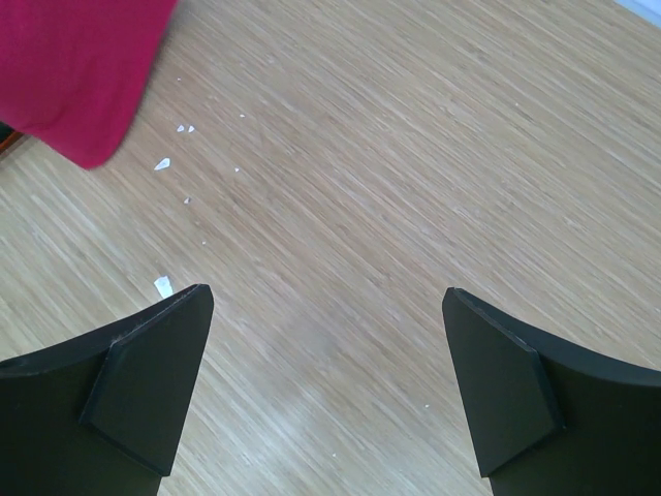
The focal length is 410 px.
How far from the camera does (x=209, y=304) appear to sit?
149 mm

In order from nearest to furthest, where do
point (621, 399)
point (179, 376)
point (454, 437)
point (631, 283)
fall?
point (621, 399), point (179, 376), point (454, 437), point (631, 283)

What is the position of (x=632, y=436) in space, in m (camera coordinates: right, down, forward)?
(0.043, 0.027, 0.058)

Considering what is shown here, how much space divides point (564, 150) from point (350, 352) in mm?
284

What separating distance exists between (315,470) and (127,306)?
207 mm

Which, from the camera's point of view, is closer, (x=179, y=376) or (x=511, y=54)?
(x=179, y=376)

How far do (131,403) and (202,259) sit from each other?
27.6cm

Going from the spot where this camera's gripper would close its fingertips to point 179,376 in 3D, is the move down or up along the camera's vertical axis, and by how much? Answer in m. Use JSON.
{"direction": "down", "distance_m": 0.020}

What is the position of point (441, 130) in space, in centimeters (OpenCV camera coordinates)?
(10.8, -11.5, 39.8)

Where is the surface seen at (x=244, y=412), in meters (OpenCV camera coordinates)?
(-0.070, 0.132, 0.321)

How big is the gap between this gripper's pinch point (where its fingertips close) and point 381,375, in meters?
0.204

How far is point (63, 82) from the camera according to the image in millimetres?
353

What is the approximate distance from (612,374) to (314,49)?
1.416ft

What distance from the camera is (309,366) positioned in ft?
1.088

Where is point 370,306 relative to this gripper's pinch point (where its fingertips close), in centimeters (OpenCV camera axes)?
(3.5, 3.2, 19.7)

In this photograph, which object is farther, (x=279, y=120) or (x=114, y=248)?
(x=279, y=120)

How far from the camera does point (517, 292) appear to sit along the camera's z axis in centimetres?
35.0

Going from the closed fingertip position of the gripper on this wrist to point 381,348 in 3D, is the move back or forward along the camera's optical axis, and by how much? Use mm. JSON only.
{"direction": "forward", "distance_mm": 186}

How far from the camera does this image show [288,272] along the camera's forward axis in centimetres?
35.5

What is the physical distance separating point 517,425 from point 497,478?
0.022 metres

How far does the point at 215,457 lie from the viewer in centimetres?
31.2

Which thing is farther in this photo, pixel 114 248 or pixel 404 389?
pixel 114 248

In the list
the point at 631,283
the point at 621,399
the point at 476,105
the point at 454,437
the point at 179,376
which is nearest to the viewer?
the point at 621,399

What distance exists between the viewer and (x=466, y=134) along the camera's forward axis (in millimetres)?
396

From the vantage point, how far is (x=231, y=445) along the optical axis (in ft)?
1.030

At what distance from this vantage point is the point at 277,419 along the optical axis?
12.58 inches

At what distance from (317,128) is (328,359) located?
0.219 metres
